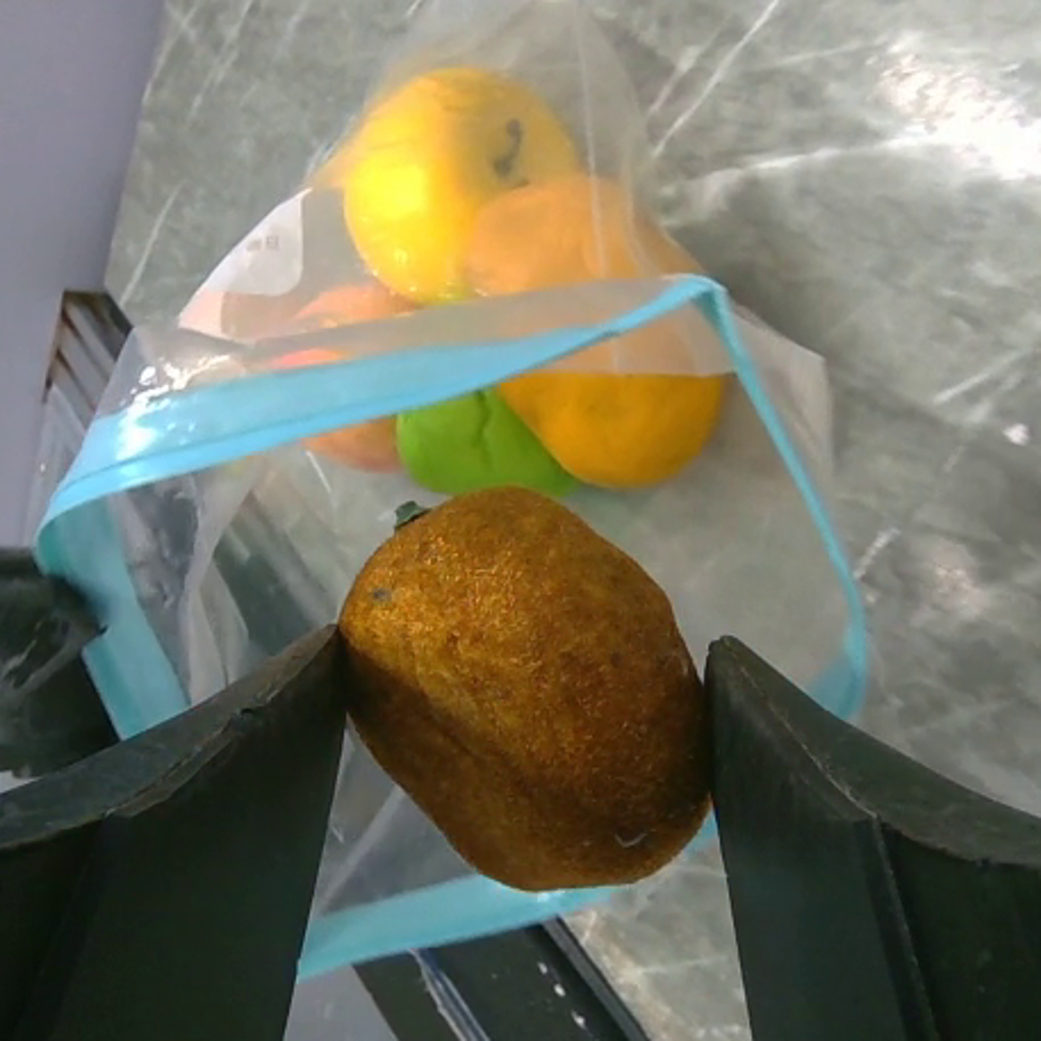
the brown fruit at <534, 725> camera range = 12.3 centimeters
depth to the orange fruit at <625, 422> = 25.6 centimeters
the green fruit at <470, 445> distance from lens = 28.6 centimeters
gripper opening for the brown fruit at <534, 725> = 6.5 centimeters
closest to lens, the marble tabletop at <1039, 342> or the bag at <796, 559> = the marble tabletop
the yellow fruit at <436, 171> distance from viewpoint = 27.5 centimeters
